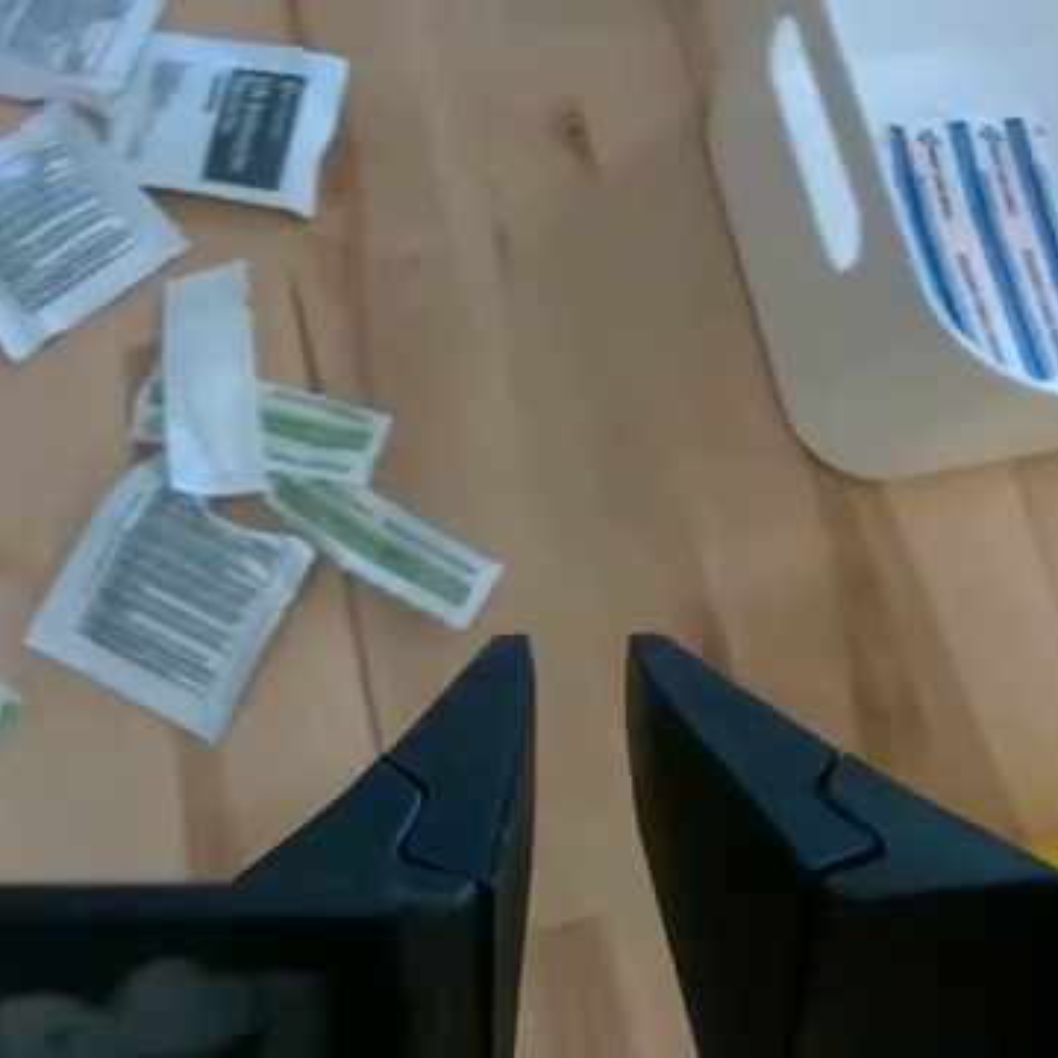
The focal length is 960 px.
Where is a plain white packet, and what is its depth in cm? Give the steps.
Position in the image: (224, 113)
Edges: (118, 97), (331, 137)
Apparent span = sqrt((331 - 118)^2 + (137 - 97)^2) = 217 px
Real span ≈ 5.7 cm
Distance from the camera = focal length * real span / apparent span = 960 * 5.7 / 217 = 25.2 cm
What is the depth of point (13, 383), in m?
0.232
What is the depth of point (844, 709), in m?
0.231
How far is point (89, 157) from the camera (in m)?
0.247
